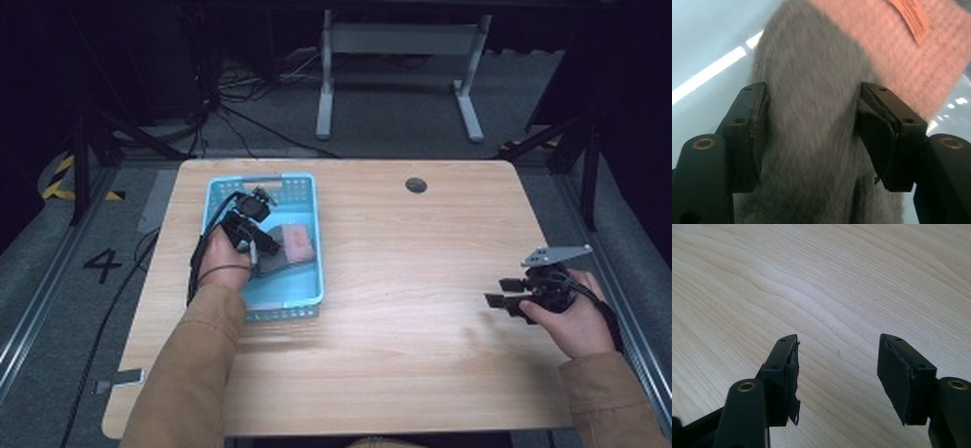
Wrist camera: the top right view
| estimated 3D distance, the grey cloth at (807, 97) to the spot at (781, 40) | 1.1 inches |
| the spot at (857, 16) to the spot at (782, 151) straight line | 2.6 inches |
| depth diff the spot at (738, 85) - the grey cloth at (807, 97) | 1.4 inches |
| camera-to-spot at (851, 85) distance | 4.1 inches |
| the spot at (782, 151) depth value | 3.8 inches |
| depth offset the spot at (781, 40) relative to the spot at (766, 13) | -1.3 inches |
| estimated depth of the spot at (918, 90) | 4.3 inches |
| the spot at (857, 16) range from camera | 4.3 inches |
